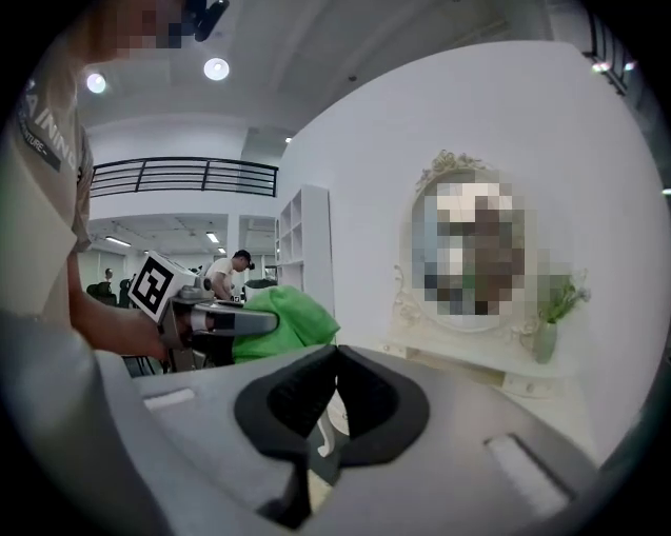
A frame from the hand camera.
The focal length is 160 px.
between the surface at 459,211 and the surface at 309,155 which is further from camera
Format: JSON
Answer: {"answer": "surface at 309,155"}
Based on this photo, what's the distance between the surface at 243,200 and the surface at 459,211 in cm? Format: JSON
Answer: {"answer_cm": 350.1}
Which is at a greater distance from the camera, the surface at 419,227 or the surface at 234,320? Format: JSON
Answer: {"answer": "surface at 419,227"}
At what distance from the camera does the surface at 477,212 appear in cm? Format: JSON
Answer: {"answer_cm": 47.6}
